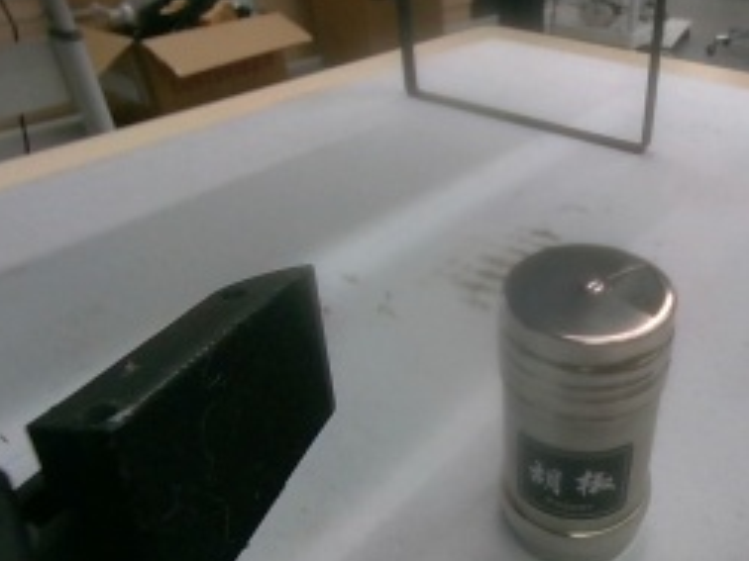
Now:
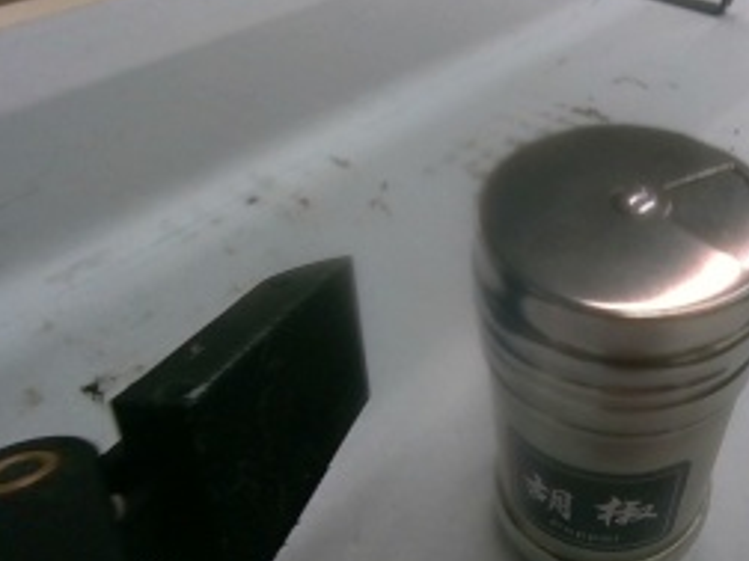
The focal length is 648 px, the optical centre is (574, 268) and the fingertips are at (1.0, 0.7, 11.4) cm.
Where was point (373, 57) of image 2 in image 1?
[364, 194]
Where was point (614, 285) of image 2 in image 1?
[582, 328]
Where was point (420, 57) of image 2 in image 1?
[404, 193]
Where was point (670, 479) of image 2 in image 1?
[621, 456]
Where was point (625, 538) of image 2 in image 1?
[596, 507]
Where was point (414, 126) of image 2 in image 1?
[406, 248]
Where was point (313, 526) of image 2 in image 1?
[367, 537]
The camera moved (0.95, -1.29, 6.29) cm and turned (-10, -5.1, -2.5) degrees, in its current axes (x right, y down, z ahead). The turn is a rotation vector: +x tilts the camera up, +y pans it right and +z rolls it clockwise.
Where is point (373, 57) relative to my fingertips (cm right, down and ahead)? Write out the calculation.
Same point in image 1: (364, 194)
Lens distortion: small
Without the rotation = (364, 194) rotated by (10, 5.1, 2.5) degrees = (426, 71)
Disparity in x = 426 - 373 = 53 px
Pixels from centre = 426 - 574 = -148 px
Depth = (focal length · move right - pixels from centre · move ahead) / disparity = (648 · 0.95 - (-148) · 6.29) / 53 = (615.6 - (-930.92)) / 53 = 1546.52 / 53 = 29.2 cm
Right of the camera ≈ -9.2 cm
Down from the camera ≈ -9.6 cm
Offset = (right, down, depth) - fingertips = (-9.2, -9.6, 29.2) - (1.0, 0.7, 11.4) = (-10.2, -10.3, 17.8) cm
Is that point where the fingertips would close? no
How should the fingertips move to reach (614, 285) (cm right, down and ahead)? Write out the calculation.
Same point in image 1: (582, 328)
Lens distortion: small
Without the rotation = (582, 328) rotated by (10, 5.1, 2.5) degrees = (640, 216)
Disparity in y = 216 - 285 = -69 px
Pixels from centre = 216 - 268 = -52 px
Depth = (focal length · move down - pixels from centre · move ahead) / disparity = (648 · (-1.29) - (-52) · 6.29) / (-69) = (-835.92 - (-327.08)) / (-69) = -508.84 / (-69) = 7.4 cm
Right of the camera = (x - centre x) · depth / focal length = (614 - 574) · 7.4 / 648 = 0.5 cm
Down from the camera = (y - centre y) · depth / focal length = (285 - 268) · 7.4 / 648 = 0.2 cm
Offset = (right, down, depth) - fingertips = (0.5, 0.2, 7.4) - (1.0, 0.7, 11.4) = (-0.5, -0.5, -4.0) cm
Is that point where the fingertips would close? maybe
